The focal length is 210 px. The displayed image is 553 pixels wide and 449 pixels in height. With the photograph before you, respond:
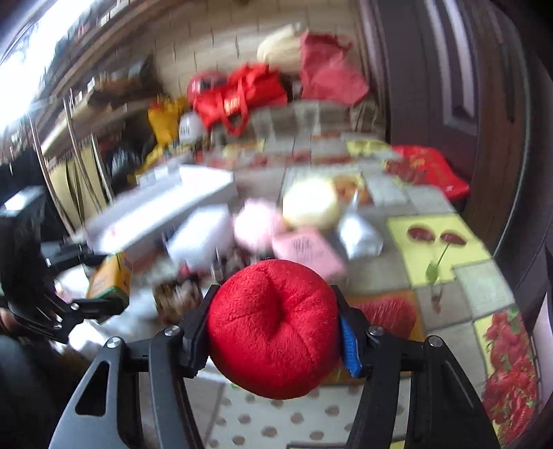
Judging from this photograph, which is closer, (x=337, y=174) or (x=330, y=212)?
(x=330, y=212)

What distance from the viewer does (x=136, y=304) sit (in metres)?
0.21

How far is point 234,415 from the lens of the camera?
0.11 meters

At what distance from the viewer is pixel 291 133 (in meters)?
0.79

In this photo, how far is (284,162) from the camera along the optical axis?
50.0cm

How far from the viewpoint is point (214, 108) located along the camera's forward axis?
2.502 ft

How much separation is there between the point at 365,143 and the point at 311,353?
0.61m

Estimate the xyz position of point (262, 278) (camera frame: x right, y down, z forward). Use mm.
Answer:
(-5, 19, 90)

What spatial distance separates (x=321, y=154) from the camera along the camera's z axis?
1.654ft

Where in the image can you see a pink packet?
(307,250)

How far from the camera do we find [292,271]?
96 millimetres

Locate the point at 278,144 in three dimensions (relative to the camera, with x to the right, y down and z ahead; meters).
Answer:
(0.013, -0.293, 0.658)

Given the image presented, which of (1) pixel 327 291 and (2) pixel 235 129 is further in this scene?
(2) pixel 235 129

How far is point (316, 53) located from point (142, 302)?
89.7 cm

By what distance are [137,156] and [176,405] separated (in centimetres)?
129.2

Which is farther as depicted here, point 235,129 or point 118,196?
point 118,196

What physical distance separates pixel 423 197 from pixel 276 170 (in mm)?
309

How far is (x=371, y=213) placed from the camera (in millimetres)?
272

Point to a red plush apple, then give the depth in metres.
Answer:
[272, 327], 0.078 metres
